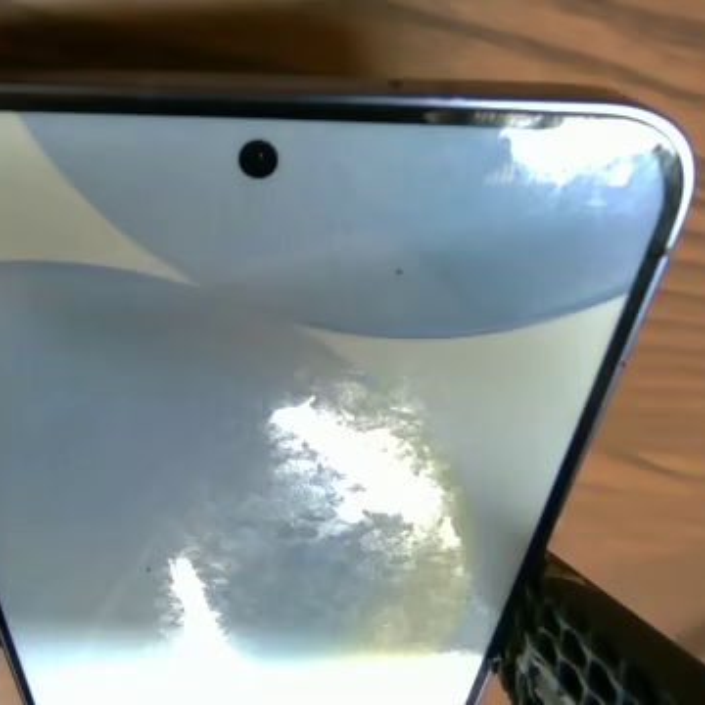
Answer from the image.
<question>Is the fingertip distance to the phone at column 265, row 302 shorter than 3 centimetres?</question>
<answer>No.</answer>
